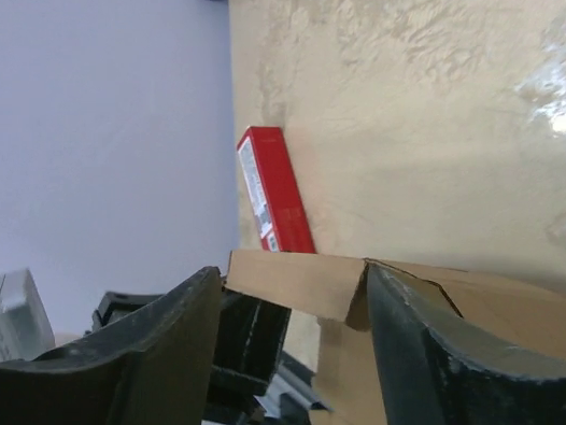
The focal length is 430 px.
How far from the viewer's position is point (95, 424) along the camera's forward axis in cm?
5.8

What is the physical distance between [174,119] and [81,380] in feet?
2.142

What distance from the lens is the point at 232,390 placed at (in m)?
0.235

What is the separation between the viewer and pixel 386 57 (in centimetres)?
34.2

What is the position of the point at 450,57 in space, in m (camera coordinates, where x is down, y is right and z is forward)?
(-0.105, 0.114, 0.285)

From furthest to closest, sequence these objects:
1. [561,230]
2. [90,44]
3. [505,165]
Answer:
[90,44] > [505,165] > [561,230]

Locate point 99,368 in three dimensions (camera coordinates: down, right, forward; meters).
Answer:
(0.023, -0.027, 0.061)

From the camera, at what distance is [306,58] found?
456 mm

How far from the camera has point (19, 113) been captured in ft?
1.921

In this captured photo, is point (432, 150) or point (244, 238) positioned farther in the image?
point (244, 238)

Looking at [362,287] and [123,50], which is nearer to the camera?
[362,287]

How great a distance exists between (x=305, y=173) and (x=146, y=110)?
0.313 m

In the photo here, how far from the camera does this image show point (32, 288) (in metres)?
0.196

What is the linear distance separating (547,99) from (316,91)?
0.818 ft

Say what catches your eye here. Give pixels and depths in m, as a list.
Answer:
- raised wall (294, 281): 0.192 m

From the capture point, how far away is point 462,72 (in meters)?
0.276

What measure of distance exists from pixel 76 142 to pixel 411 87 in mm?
492

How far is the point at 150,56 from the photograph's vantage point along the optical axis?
0.651 meters
